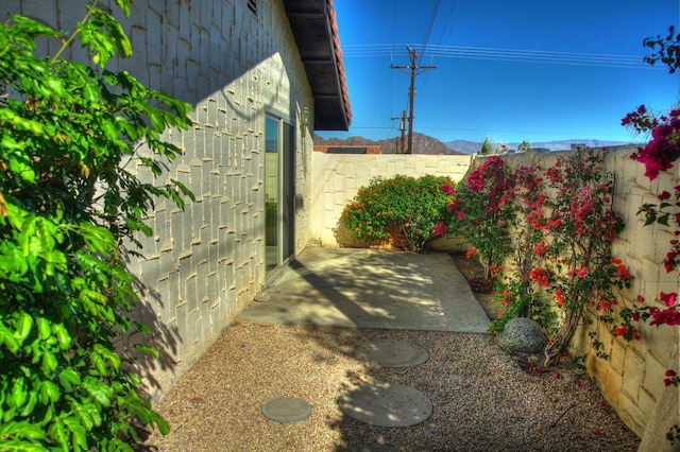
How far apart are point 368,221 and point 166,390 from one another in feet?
19.9

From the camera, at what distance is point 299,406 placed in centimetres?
320

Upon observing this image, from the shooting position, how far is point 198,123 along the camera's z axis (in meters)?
3.79

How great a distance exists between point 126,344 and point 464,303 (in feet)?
13.4

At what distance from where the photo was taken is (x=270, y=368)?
12.4 ft

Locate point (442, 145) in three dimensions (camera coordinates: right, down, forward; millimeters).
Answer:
(8756, -6850, 38281)

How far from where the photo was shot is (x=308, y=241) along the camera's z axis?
9570 mm

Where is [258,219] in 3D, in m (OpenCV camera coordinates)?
(-1.02, -0.09, 5.64)

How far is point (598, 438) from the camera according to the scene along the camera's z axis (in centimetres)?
284

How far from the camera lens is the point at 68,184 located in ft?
4.88

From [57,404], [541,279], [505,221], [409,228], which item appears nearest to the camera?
[57,404]

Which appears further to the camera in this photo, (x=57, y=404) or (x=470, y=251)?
(x=470, y=251)

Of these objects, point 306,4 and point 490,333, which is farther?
point 306,4

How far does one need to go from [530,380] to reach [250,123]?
3.85 meters

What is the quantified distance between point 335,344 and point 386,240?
5.20 meters

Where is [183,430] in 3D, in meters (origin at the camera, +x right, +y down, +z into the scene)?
(-1.01, 1.31, 2.88)

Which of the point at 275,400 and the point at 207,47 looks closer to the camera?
the point at 275,400

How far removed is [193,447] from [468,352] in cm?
256

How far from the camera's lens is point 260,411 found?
10.3 ft

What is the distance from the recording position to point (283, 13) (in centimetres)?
653

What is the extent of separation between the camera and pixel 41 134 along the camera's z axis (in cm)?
108

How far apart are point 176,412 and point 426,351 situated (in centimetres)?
223

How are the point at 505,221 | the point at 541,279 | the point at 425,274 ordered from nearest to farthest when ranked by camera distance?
1. the point at 541,279
2. the point at 505,221
3. the point at 425,274
